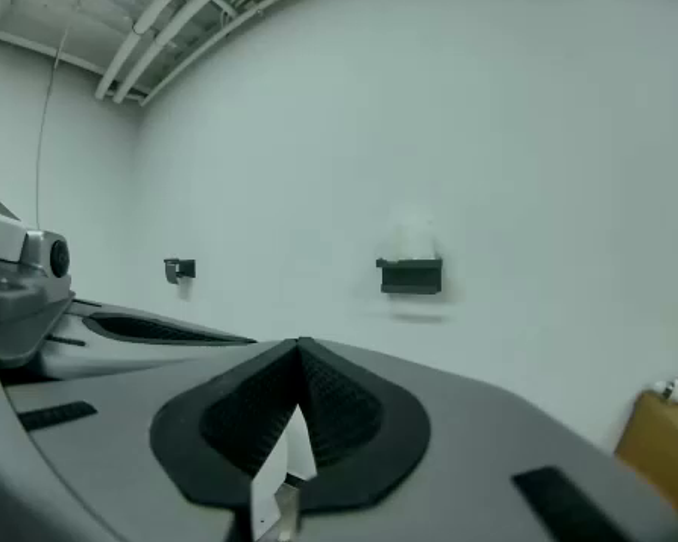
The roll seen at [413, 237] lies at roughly 62 cm from the camera.
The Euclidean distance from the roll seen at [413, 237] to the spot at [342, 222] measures 24 cm.
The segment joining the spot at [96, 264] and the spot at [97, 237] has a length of 24 cm.
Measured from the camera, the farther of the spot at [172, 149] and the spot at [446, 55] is the spot at [172, 149].
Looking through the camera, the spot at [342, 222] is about 75 cm away.
